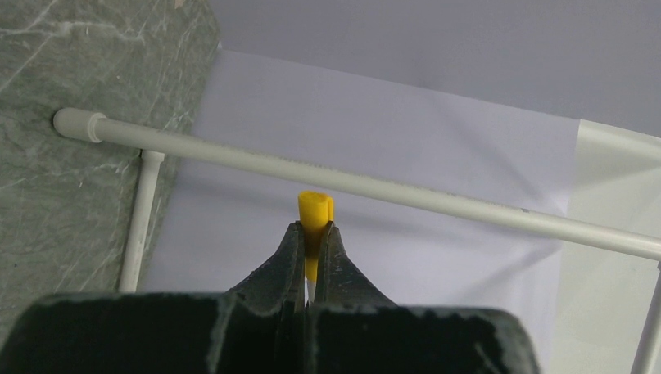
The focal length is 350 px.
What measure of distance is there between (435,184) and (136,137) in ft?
2.053

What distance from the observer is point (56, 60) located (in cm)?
37.8

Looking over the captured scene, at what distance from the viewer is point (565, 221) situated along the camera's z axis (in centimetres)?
38.4

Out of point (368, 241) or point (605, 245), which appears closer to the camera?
point (605, 245)

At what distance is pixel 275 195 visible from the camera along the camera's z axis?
0.776 metres

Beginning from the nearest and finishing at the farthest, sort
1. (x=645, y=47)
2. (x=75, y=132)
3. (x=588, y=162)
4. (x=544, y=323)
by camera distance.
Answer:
(x=75, y=132) < (x=645, y=47) < (x=544, y=323) < (x=588, y=162)

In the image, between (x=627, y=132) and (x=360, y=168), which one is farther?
(x=627, y=132)

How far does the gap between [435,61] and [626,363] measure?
0.850m

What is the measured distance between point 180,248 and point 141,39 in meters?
0.413

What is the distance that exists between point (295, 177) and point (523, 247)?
26.00 inches

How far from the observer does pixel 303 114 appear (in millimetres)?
825

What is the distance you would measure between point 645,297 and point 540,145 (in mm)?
460

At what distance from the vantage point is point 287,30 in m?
0.749

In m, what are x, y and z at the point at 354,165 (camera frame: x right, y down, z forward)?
(0.054, -0.049, 0.808)

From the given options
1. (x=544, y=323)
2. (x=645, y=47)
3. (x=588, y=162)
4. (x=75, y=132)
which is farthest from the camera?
(x=588, y=162)

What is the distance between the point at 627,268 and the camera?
856 millimetres

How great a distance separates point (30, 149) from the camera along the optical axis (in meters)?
0.367

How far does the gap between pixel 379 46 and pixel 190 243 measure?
22.63 inches

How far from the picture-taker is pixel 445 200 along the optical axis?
38.2 cm

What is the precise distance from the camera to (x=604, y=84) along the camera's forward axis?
71.5 centimetres

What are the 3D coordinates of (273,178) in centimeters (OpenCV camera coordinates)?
(-12.5, -1.8, 78.3)

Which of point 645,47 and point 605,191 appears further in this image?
point 605,191

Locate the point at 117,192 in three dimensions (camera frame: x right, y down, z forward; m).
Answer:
(-0.322, 0.009, 0.533)
